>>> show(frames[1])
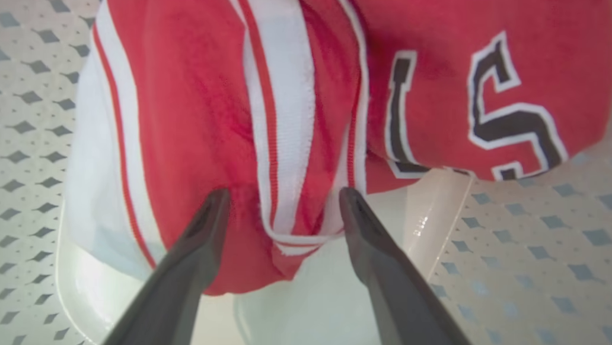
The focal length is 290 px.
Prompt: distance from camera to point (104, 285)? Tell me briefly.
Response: Around 0.159 m.

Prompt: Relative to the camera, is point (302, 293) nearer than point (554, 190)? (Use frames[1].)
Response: No.

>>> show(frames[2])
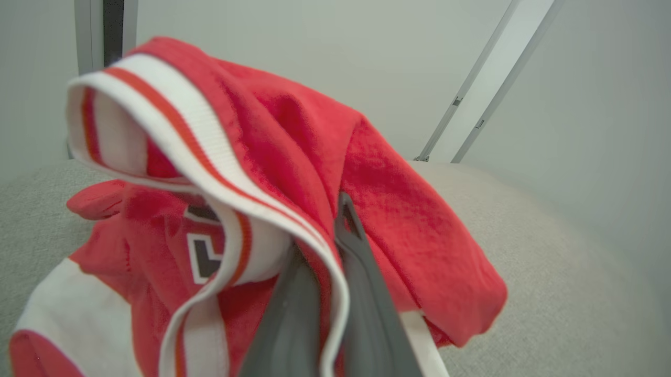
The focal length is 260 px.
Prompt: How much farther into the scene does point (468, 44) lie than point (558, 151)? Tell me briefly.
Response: It's 0.192 m farther away.

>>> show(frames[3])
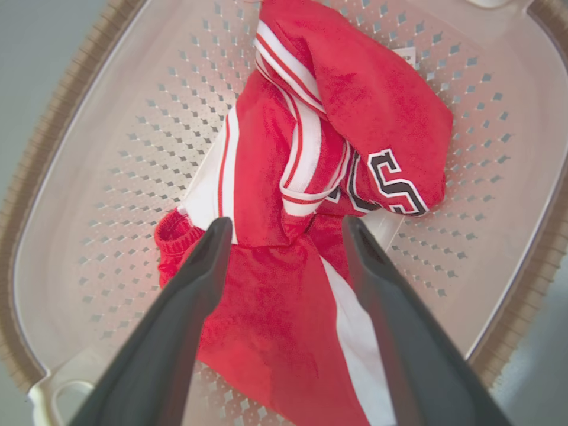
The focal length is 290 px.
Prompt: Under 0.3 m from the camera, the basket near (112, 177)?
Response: Yes.

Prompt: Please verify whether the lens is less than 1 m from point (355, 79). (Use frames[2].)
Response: Yes.

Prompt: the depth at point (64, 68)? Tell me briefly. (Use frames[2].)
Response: 0.361 m, roughly.

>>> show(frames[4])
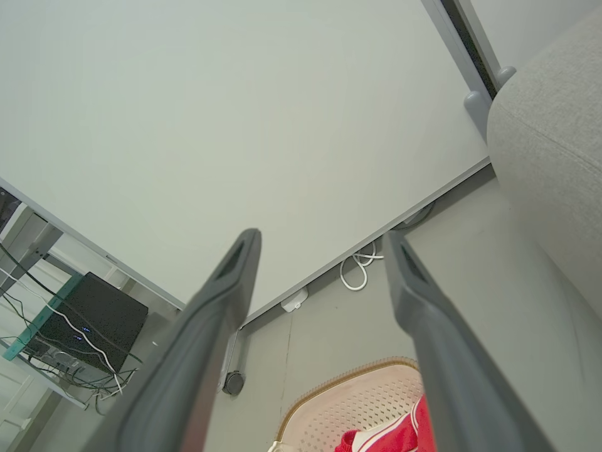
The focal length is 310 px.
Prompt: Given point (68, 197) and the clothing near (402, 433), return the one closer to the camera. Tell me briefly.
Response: The clothing near (402, 433) is in front.

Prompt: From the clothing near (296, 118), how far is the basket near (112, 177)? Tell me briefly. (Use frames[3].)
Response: Estimated: 0.134 m.

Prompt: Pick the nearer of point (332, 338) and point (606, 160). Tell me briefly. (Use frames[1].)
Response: Point (606, 160) is nearer the lens.

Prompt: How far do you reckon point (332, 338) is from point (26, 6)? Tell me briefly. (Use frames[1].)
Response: Best guess: 0.209 m.

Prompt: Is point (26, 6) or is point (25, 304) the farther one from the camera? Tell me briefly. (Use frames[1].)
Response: Point (25, 304), I'd say.

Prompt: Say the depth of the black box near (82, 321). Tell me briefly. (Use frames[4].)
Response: 1.787 m from the camera.

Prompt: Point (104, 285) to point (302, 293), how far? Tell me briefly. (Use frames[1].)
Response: Around 0.115 m.

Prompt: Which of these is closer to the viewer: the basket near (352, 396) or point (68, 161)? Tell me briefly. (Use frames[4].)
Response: The basket near (352, 396), it seems.

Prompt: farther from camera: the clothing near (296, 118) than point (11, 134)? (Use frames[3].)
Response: No.

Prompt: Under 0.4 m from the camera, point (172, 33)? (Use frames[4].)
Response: No.

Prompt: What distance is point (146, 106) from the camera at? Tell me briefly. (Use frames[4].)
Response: The camera is 0.664 m from point (146, 106).

